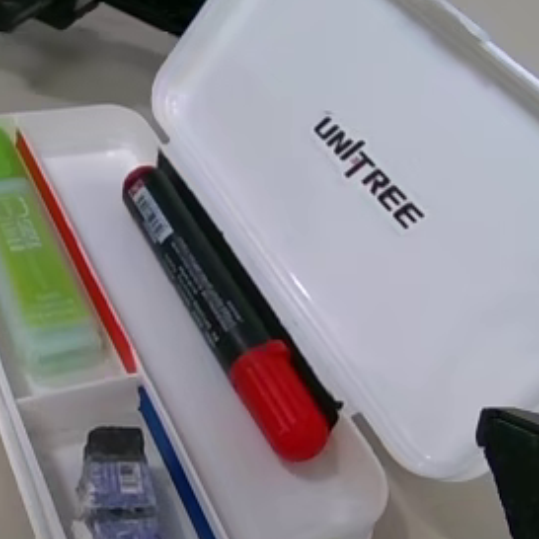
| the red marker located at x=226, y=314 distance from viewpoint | 23 cm |
